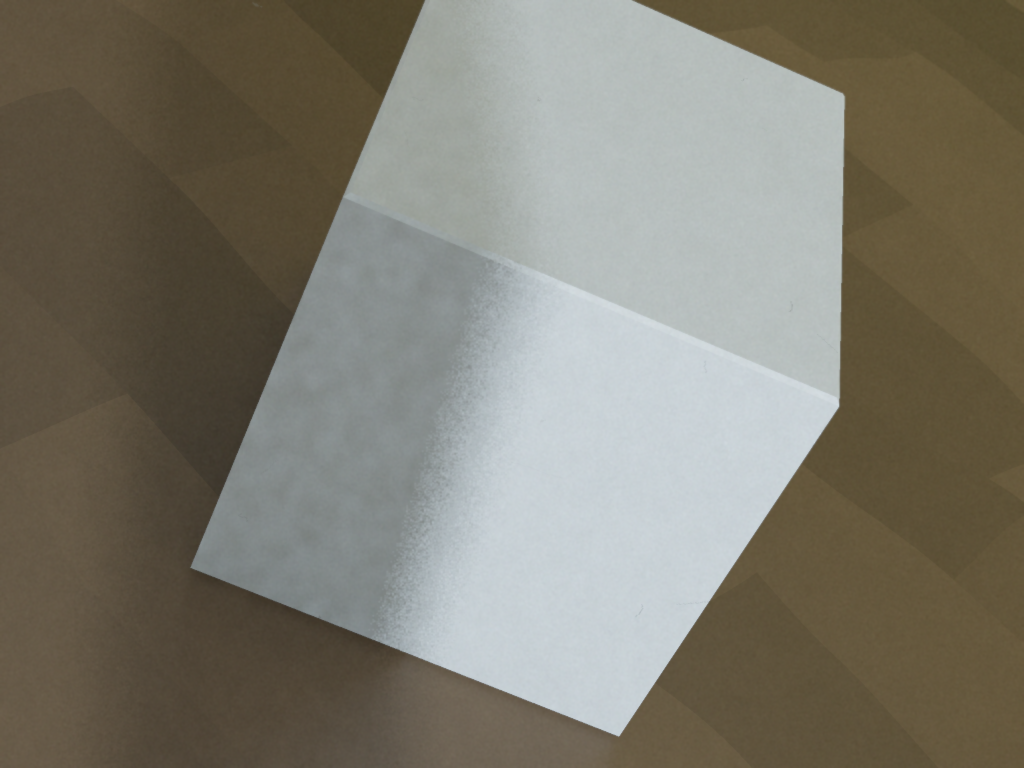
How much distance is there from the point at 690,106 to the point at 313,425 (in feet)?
0.310

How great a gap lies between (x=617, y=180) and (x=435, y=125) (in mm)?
33

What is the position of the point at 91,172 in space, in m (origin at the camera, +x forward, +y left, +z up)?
(0.419, 0.091, 0.046)

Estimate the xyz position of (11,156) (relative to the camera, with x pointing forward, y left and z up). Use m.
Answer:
(0.413, 0.107, 0.049)

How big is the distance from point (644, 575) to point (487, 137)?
79mm

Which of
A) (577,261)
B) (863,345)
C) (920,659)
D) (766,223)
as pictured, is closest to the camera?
(577,261)

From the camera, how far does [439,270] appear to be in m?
0.299

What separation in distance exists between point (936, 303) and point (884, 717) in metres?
0.162

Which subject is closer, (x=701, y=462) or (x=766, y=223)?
(x=701, y=462)

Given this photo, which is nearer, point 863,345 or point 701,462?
point 701,462

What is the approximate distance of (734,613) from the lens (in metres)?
0.393

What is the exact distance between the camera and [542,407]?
1.023 ft

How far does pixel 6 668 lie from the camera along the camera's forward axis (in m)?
0.314

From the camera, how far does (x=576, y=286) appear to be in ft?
0.979

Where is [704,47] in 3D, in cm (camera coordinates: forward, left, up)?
(37.6, -3.7, 6.5)

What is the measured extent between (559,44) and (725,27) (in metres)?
0.249

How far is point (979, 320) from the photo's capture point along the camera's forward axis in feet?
1.703

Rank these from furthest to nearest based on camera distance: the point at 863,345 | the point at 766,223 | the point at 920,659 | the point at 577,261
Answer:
the point at 863,345 > the point at 920,659 > the point at 766,223 > the point at 577,261

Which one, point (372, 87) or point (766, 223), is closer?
point (766, 223)

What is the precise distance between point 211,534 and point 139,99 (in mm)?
145

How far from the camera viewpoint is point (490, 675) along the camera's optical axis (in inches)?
13.77

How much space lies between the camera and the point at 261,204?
1.425ft

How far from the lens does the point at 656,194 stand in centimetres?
32.8
